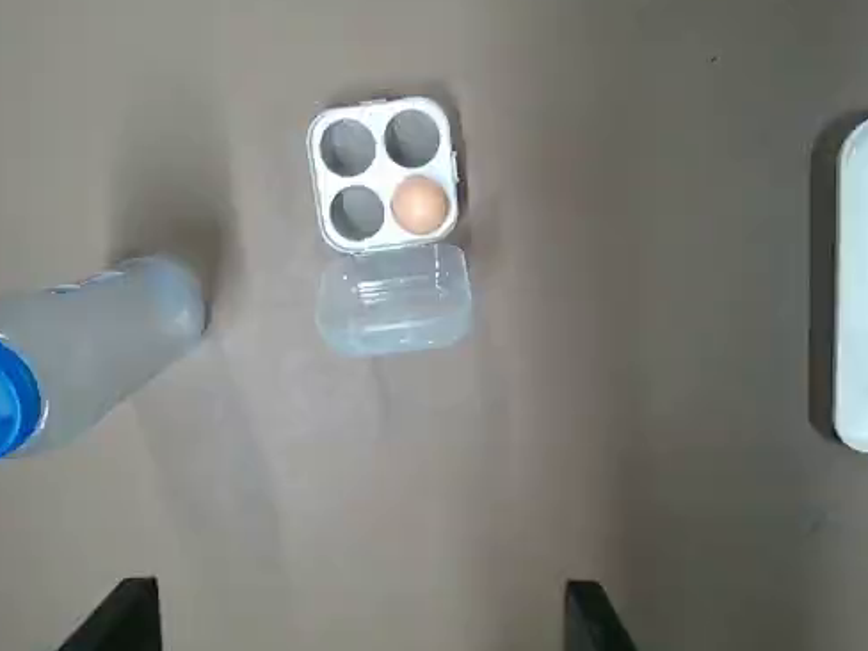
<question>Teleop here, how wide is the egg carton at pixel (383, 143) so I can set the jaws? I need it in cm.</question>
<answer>10.3</answer>
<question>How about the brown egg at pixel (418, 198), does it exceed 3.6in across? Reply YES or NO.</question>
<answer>NO</answer>
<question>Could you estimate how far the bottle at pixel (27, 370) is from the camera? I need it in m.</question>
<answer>0.331</answer>
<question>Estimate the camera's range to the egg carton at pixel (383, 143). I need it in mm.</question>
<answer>493</answer>
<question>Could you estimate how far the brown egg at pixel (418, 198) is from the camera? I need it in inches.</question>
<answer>18.9</answer>
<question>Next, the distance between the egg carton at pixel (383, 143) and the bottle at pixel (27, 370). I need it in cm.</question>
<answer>28.4</answer>
